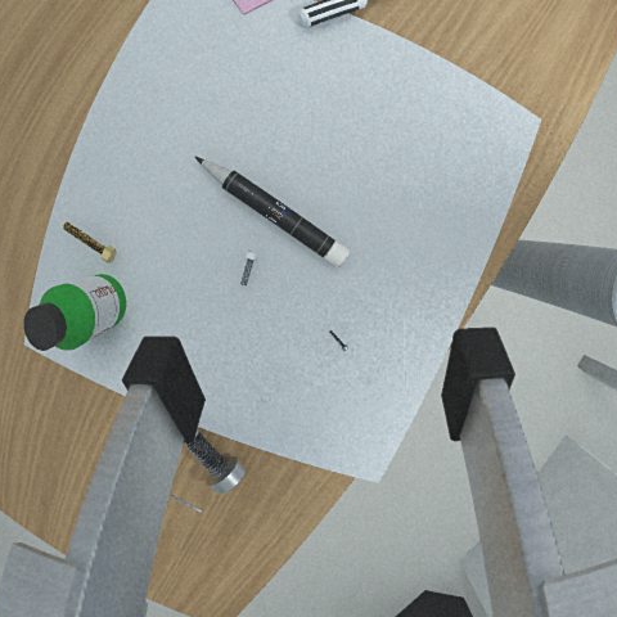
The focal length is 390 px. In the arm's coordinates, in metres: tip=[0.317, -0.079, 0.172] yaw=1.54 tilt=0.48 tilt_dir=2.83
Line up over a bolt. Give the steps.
Bolt: at (248, 266)
Where the gripper would land: (301, 271)
Offset right in the image ≈ -0.042 m
Offset up in the image ≈ 0.008 m
Image right, in the arm's axes = (cos(yaw), sin(yaw)) = (cos(1.54), sin(1.54)) = (0.031, 1.000)
Image up, in the arm's axes = (-sin(yaw), cos(yaw)) = (-1.000, 0.031)
Move = offset right · image right + offset up · image up = -0.042 · (0.031, 1.000) + 0.008 · (-1.000, 0.031) = (-0.009, -0.042) m
New position = tip + move = (0.317, -0.079) + (-0.009, -0.042) = (0.308, -0.121) m
Distance to move = √((-0.009)² + (-0.042)²) = 0.043 m
Lined up to begin with (within 0.02 m)? 0.043 ≥ 0.02, so no
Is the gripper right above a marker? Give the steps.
Marker: at (278, 214)
Where the gripper would land: (301, 271)
Offset right in the image ≈ -0.015 m
Offset up in the image ≈ 0.047 m
Image right, in the arm's axes = (cos(yaw), sin(yaw)) = (cos(1.54), sin(1.54)) = (0.031, 1.000)
Image up, in the arm's axes = (-sin(yaw), cos(yaw)) = (-1.000, 0.031)
Move = offset right · image right + offset up · image up = -0.015 · (0.031, 1.000) + 0.047 · (-1.000, 0.031) = (-0.047, -0.014) m
New position = tip + move = (0.317, -0.079) + (-0.047, -0.014) = (0.270, -0.093) m
Distance to move = √((-0.047)² + (-0.014)²) = 0.049 m
Lined up (within 0.02 m)? 0.049 ≥ 0.02, so no
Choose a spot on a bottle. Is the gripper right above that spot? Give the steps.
Bottle: at (75, 312)
Where the gripper would land: (301, 271)
Offset right in the image ≈ -0.161 m
Offset up in the image ≈ -0.008 m
Image right, in the arm's axes = (cos(yaw), sin(yaw)) = (cos(1.54), sin(1.54)) = (0.031, 1.000)
Image up, in the arm's axes = (-sin(yaw), cos(yaw)) = (-1.000, 0.031)
Move = offset right · image right + offset up · image up = -0.161 · (0.031, 1.000) + (-0.008) · (-1.000, 0.031) = (0.003, -0.161) m
New position = tip + move = (0.317, -0.079) + (0.003, -0.161) = (0.320, -0.240) m
Distance to move = √(0.003² + (-0.161)²) = 0.161 m
Lined up (within 0.02 m)? 0.161 ≥ 0.02, so no
